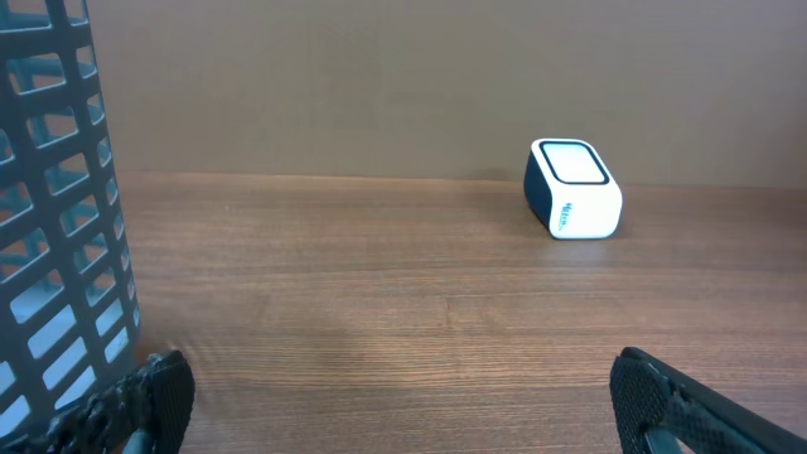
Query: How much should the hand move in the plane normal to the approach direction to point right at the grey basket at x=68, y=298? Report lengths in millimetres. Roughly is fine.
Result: left: 168 mm, then down: 49 mm
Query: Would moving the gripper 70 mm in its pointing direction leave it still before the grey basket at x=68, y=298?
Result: yes
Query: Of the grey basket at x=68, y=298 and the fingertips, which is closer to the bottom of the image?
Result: the fingertips
